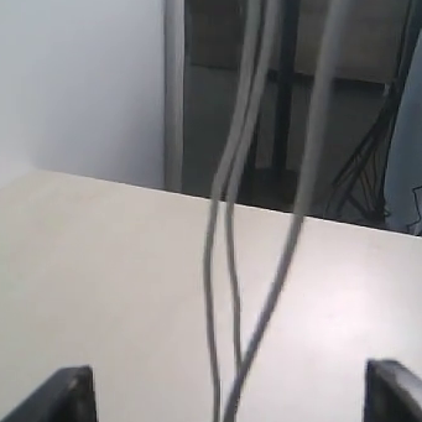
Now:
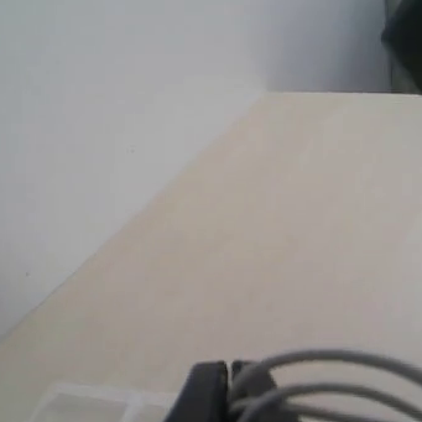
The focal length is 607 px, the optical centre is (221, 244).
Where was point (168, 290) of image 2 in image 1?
out of view
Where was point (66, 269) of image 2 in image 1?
out of view
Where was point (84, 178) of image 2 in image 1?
out of view
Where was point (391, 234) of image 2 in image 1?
[150, 333]
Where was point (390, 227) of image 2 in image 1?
[149, 325]
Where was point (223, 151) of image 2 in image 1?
out of view
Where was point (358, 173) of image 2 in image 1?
[121, 266]
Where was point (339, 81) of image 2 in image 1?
[113, 171]
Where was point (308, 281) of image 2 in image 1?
hidden
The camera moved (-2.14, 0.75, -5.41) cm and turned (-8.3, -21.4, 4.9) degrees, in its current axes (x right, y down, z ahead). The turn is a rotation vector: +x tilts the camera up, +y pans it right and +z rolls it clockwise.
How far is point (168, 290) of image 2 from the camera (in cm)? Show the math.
In image 1: out of view, so can't triangulate
Estimated depth ≈ 66.2 cm
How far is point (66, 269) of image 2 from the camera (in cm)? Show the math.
In image 1: out of view, so can't triangulate
Estimated depth ≈ 71.7 cm
